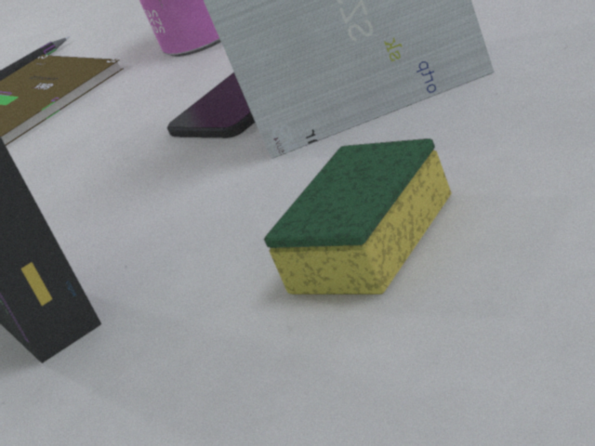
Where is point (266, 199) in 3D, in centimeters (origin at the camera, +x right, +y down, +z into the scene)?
(-1.8, -1.4, 71.6)

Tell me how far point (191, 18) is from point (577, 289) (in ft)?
1.777

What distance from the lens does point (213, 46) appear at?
1001mm

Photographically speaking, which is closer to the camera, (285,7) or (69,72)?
(285,7)

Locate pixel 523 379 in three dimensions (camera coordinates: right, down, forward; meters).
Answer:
(0.091, 0.063, 0.487)

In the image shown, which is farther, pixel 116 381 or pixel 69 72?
pixel 69 72

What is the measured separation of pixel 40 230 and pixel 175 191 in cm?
16.0

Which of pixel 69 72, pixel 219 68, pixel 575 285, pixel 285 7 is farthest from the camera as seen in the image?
pixel 69 72

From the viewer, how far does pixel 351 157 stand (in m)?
0.637

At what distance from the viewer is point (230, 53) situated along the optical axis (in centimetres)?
72.9

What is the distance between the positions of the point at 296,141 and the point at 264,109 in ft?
0.098

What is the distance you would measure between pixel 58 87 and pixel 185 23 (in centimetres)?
12.9

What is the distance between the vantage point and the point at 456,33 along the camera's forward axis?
73.7cm

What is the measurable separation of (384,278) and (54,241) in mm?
178

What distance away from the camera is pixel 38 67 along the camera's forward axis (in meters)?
1.107

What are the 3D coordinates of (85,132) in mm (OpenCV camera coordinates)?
(-164, -70, 936)

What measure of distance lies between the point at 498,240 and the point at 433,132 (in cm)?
14.3

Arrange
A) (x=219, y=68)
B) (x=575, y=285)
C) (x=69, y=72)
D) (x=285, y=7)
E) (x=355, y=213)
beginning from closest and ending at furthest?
(x=575, y=285), (x=355, y=213), (x=285, y=7), (x=219, y=68), (x=69, y=72)

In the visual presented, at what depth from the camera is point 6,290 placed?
2.047 ft

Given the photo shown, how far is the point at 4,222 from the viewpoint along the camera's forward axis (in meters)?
0.615

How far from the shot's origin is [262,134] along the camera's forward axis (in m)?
0.754

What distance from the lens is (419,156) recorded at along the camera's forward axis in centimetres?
61.0
